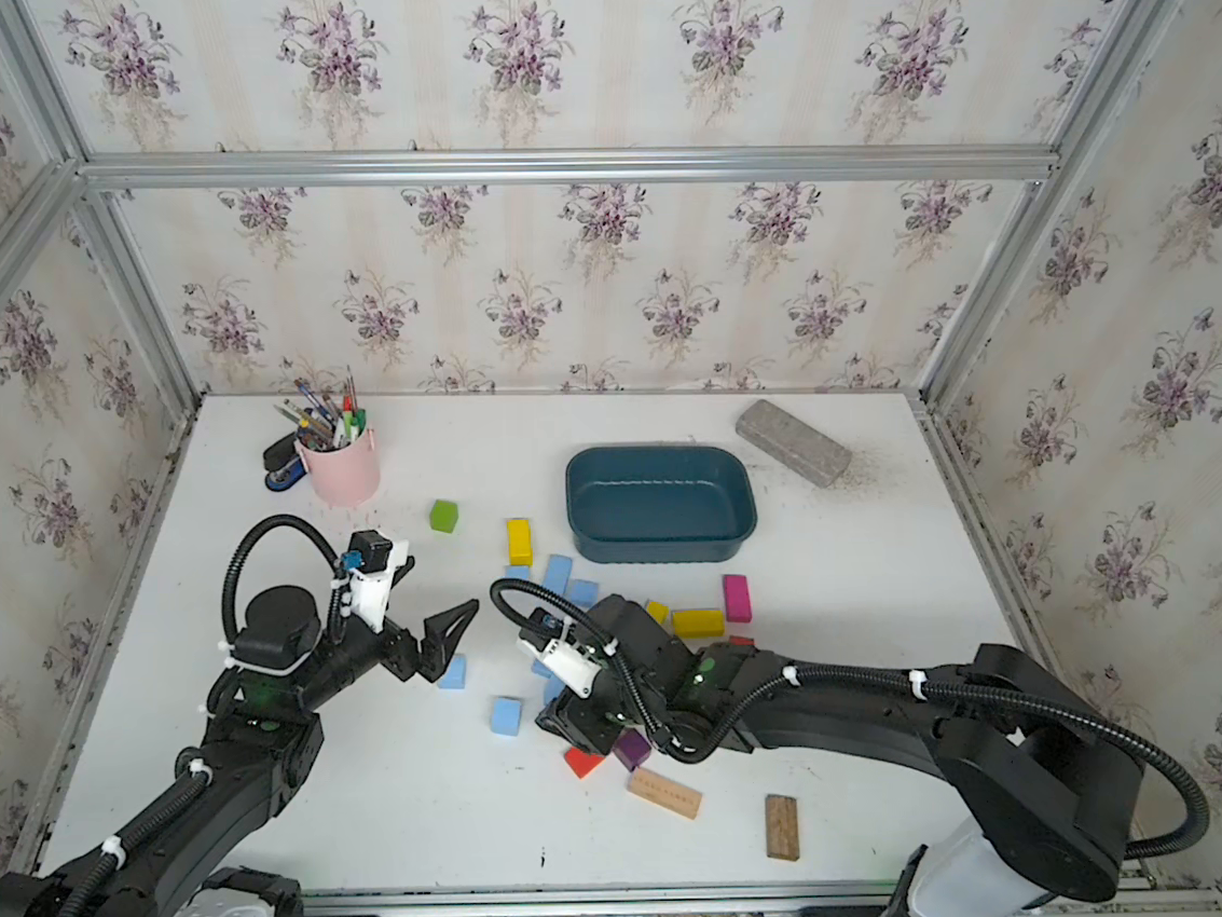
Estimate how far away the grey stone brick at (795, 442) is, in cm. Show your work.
True size ≈ 16.5 cm
Edges: (744, 412), (846, 472)
Size in pixels = √((846 - 744)² + (472 - 412)²) = 118 px
Focal length ≈ 790 px
Depth = focal length × true size / size in pixels = 790 × 16.5 / 118 = 110.5 cm
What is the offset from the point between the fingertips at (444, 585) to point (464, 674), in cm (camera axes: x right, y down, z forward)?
1.0, 12.1, 10.6
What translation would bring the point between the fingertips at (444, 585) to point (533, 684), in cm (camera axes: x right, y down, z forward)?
9.1, 13.1, 10.4
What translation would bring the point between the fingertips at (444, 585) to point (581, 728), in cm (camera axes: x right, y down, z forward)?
13.9, 13.1, -5.5
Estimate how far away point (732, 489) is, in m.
1.07
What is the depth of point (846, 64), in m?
0.91
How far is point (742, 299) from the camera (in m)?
1.16
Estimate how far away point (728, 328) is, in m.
1.19
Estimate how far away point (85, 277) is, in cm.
100.6
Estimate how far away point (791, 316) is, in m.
1.18
